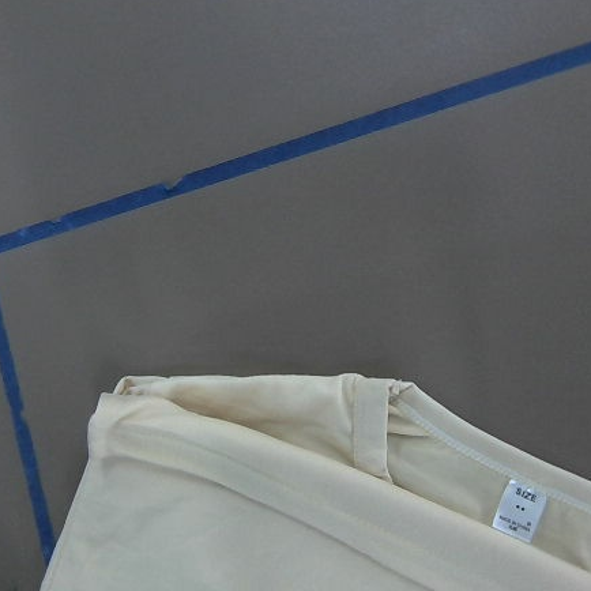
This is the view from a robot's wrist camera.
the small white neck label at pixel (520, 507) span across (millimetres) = 21
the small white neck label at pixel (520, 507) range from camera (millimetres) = 323
